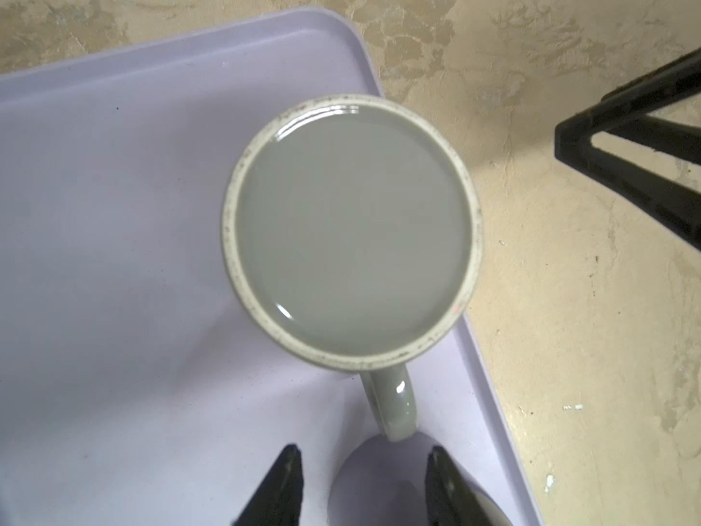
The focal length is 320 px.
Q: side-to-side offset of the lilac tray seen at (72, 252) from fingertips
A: 6.4 inches left.
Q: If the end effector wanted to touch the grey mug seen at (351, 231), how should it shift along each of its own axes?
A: 0.1 inches left, then 2.2 inches up, then 1.2 inches forward.
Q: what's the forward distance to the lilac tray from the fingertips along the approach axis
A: 4.3 inches.
